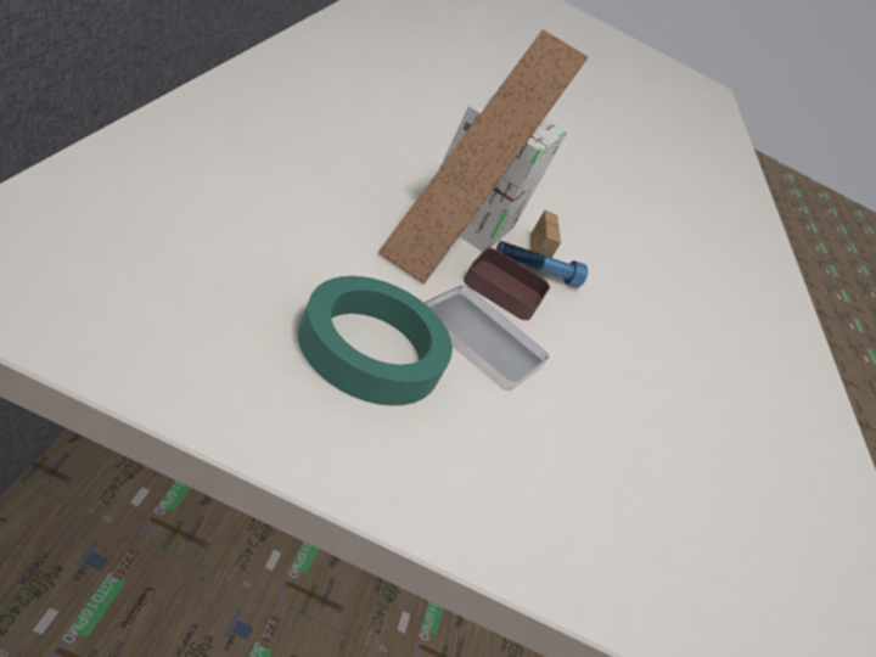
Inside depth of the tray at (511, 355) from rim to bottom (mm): 8 mm
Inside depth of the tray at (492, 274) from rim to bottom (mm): 15 mm
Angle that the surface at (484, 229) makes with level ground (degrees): 90 degrees
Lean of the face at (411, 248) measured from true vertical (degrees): 42 degrees
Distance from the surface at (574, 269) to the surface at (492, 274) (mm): 89 mm
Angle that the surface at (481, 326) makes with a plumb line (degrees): 90 degrees
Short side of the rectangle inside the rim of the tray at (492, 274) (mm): 54 mm
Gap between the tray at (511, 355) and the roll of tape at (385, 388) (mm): 13 mm
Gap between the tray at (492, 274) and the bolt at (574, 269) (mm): 6 mm
